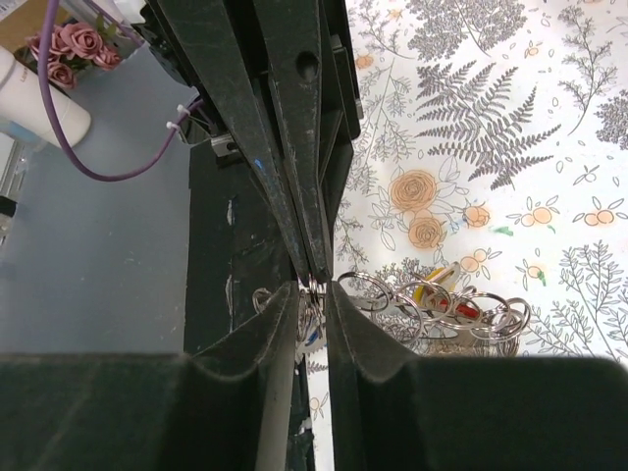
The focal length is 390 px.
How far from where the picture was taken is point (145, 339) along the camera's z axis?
0.392 metres

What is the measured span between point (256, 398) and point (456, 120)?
33.1cm

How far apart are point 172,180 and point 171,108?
0.134 metres

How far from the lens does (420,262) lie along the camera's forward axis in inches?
11.75

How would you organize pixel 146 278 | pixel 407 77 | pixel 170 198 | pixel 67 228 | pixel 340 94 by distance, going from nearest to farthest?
1. pixel 340 94
2. pixel 407 77
3. pixel 146 278
4. pixel 170 198
5. pixel 67 228

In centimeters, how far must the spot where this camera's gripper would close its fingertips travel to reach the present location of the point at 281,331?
5.4

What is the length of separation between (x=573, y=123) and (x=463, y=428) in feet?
1.097

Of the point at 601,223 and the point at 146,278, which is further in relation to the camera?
the point at 146,278

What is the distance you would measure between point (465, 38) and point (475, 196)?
172 millimetres

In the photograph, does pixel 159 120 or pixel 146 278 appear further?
pixel 159 120

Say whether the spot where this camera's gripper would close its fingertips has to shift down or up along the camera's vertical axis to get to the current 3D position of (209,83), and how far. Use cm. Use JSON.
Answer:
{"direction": "up", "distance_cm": 7.4}

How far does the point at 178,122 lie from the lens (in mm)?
513

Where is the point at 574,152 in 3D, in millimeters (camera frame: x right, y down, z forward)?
(191, -64, 280)

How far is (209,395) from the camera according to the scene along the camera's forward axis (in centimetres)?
4.5

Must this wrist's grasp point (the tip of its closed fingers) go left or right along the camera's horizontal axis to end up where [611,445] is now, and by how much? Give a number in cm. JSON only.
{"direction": "right", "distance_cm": 2.4}

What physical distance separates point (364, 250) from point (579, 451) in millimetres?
295

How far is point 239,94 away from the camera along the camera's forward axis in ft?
0.445

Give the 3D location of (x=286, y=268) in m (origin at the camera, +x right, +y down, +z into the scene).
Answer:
(-0.026, 0.026, 0.351)

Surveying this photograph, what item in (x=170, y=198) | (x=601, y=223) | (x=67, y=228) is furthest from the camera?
(x=67, y=228)

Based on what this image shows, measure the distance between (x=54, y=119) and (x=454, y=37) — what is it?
377mm

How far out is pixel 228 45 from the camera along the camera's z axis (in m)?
0.129

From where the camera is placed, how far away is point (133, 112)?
588 mm

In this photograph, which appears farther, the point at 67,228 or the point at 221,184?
the point at 67,228

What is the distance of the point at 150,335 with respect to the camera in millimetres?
391

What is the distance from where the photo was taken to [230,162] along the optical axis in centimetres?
44.1

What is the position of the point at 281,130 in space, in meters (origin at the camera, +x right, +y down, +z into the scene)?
(-0.012, -0.040, 0.142)

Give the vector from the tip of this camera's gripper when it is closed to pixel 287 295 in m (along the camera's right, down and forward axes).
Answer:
(-0.007, -0.001, -0.026)
